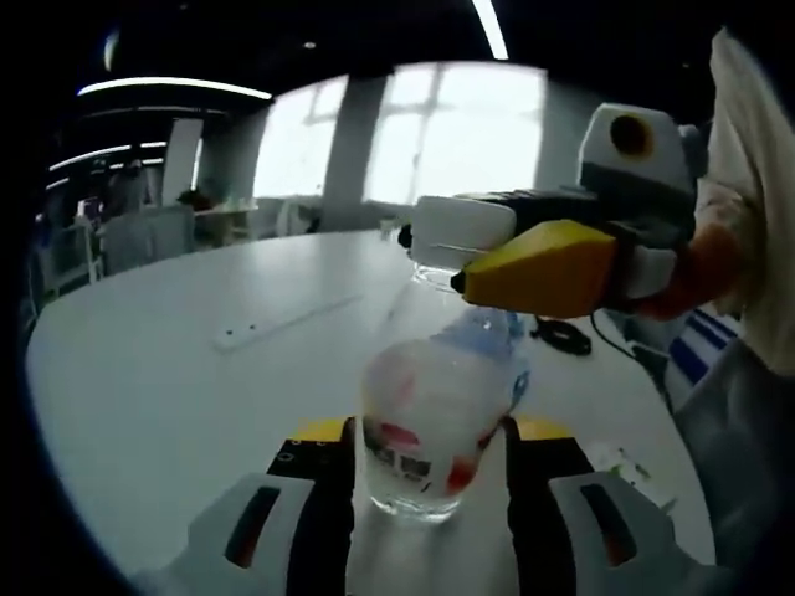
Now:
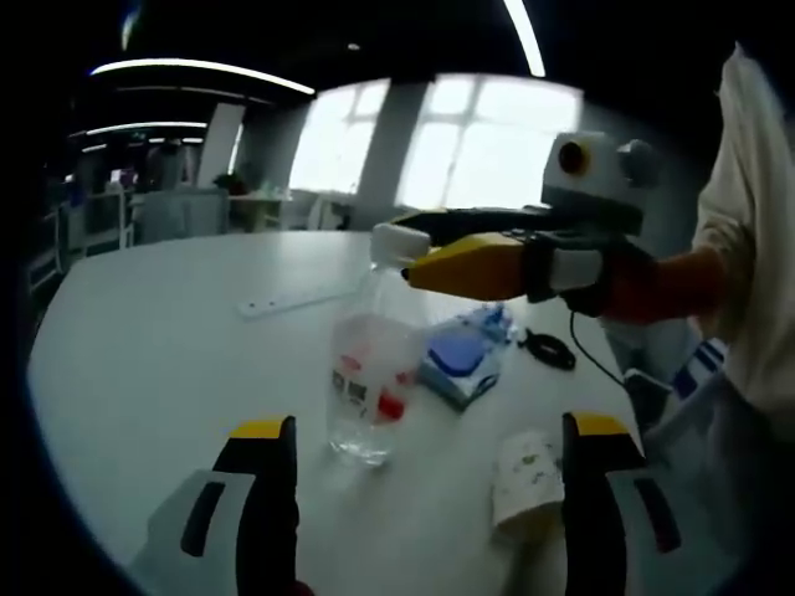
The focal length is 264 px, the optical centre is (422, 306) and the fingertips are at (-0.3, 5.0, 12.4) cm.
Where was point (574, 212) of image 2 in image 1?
[634, 199]
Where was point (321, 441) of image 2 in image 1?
[363, 499]
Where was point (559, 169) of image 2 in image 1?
[613, 149]
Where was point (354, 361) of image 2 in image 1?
[407, 435]
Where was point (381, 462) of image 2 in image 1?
[449, 514]
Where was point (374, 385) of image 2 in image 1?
[441, 459]
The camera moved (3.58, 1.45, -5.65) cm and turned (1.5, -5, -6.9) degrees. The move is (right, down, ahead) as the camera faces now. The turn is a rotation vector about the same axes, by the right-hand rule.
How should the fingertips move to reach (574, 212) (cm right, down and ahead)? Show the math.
Match in image 1: (634, 199)
Lens distortion: too large to triangulate
Depth by eye: about 15.3 cm
Right of the camera: about 10.5 cm
Down from the camera: about -6.5 cm
Offset = (right, down, depth) - fingertips = (10.5, -6.5, 15.3) - (-0.3, 5.0, 12.4) = (10.8, -11.5, 2.9) cm
Between the fingers? no
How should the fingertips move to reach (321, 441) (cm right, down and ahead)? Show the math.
Match in image 1: (363, 499)
Lens distortion: too large to triangulate
Depth by eye: about 19.0 cm
Right of the camera: about -8.6 cm
Down from the camera: about 11.4 cm
Offset = (right, down, depth) - fingertips = (-8.6, 11.4, 19.0) - (-0.3, 5.0, 12.4) = (-8.3, 6.4, 6.6) cm
Between the fingers? no
